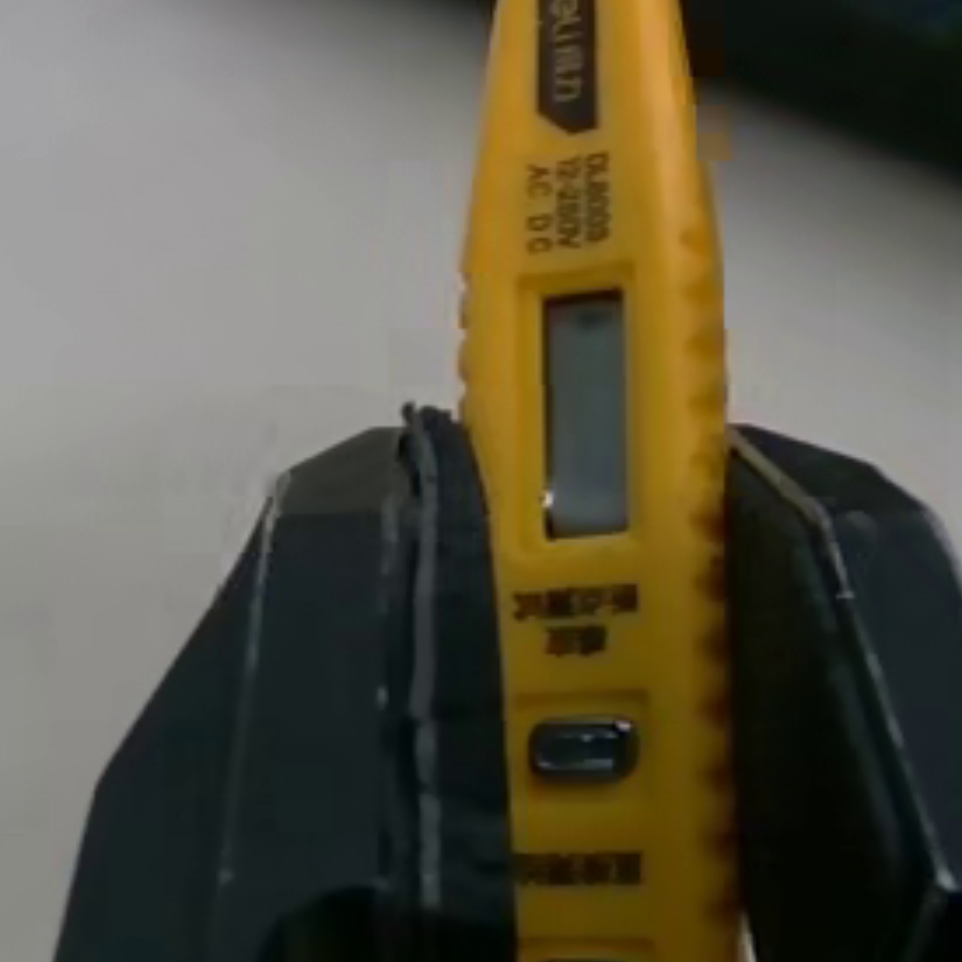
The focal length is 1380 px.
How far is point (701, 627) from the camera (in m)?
0.081
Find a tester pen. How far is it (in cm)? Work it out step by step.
Pixel: (589, 414)
Edge pixels: (469, 436), (724, 424)
Span in pixels = √((724 - 469)² + (436 - 424)²) = 255 px
Actual span ≈ 1.6 cm
Depth = focal length × actual span / span in pixels = 1380 × 1.6 / 255 = 8.7 cm
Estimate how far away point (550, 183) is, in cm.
9.1
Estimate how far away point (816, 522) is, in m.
0.071
